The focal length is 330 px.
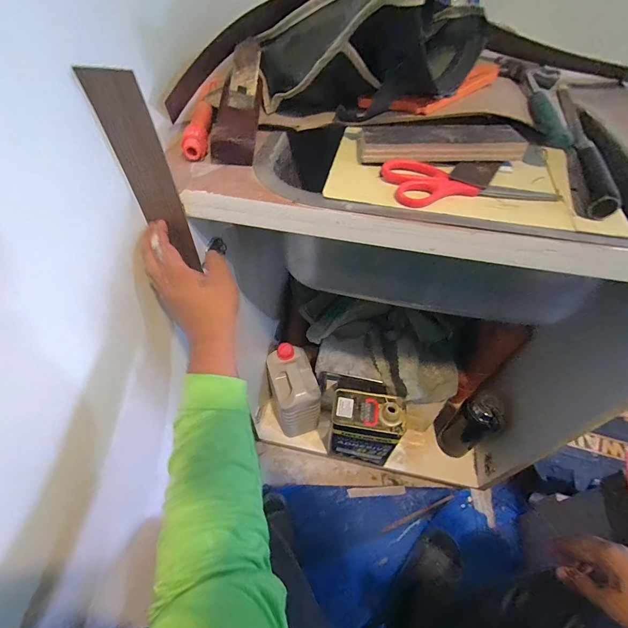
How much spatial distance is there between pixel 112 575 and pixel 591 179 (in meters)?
0.766

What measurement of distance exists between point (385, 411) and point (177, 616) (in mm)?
571

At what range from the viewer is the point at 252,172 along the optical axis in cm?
39.0

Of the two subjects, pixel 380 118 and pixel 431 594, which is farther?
pixel 431 594

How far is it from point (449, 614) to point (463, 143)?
911 millimetres

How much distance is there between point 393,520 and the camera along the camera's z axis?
2.930 feet

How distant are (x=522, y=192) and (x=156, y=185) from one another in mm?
390

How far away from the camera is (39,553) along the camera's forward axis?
0.330 m

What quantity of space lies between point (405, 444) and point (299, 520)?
1.153 ft

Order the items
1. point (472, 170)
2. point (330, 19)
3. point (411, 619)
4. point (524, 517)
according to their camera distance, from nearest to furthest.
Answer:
1. point (472, 170)
2. point (330, 19)
3. point (411, 619)
4. point (524, 517)

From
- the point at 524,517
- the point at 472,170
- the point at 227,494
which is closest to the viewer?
the point at 227,494

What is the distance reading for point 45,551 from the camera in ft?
1.105

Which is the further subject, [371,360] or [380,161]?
[371,360]

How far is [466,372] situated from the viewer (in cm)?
90.1

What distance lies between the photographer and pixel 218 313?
14.08 inches

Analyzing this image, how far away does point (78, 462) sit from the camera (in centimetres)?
36.8

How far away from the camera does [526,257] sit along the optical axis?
33.1 centimetres

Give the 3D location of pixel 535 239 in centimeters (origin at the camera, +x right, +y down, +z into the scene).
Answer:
(21.4, -7.2, 31.7)

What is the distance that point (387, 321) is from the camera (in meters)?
0.879

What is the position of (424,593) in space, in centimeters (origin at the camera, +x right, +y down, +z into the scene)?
(25.1, 63.5, 74.4)

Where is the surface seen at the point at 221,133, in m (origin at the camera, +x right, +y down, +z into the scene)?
(-0.103, -0.201, 0.366)

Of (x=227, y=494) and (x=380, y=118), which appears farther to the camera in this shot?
(x=380, y=118)
